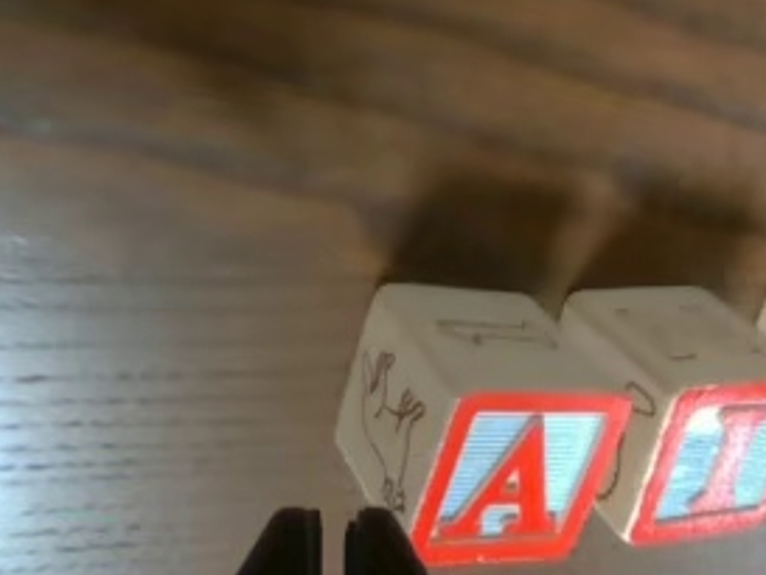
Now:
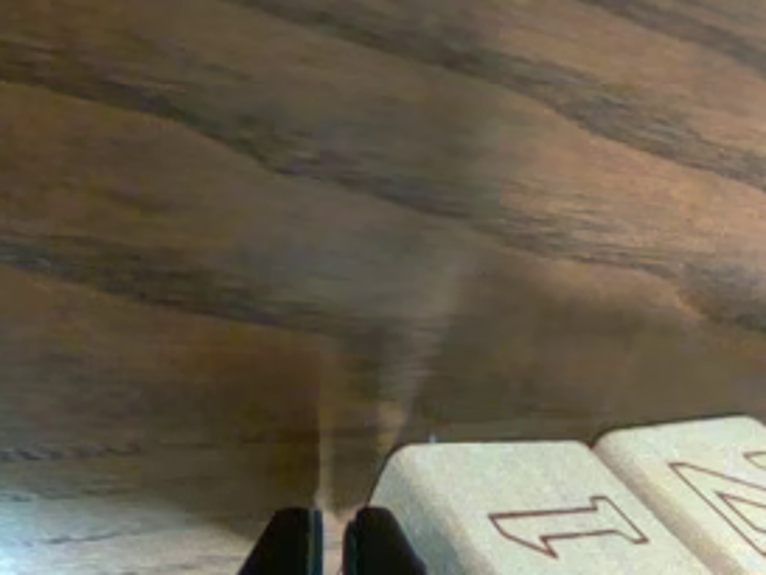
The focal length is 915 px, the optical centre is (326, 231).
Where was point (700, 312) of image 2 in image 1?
[636, 201]
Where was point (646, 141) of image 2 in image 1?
[564, 70]
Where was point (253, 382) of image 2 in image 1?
[298, 242]
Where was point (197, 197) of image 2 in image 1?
[251, 114]
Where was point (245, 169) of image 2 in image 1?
[279, 95]
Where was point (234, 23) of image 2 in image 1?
[265, 4]
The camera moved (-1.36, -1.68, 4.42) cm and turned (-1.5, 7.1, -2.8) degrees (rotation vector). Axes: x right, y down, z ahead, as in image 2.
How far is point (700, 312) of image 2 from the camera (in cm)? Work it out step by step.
Match in image 1: (636, 201)
Lens distortion: small
Corrected for the turn = (636, 201) rotated by (1.5, -7.1, 2.8) degrees = (516, 190)
Disparity in x = 516 - 700 = -184 px
Pixels from centre = 516 - 326 = 190 px
Depth = (focal length · move right - pixels from centre · move ahead) / disparity = (915 · (-1.36) - 190 · 4.42) / (-184) = (-1244.4 - 839.8) / (-184) = -2084.2 / (-184) = 11.3 cm
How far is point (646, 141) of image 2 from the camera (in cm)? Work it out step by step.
Match in image 1: (564, 70)
Lens distortion: small
Corrected for the turn = (564, 70) rotated by (1.5, -7.1, 2.8) degrees = (455, 58)
Disparity in x = 455 - 646 = -191 px
Pixels from centre = 455 - 326 = 129 px
Depth = (focal length · move right - pixels from centre · move ahead) / disparity = (915 · (-1.36) - 129 · 4.42) / (-191) = (-1244.4 - 570.18) / (-191) = -1814.58 / (-191) = 9.5 cm
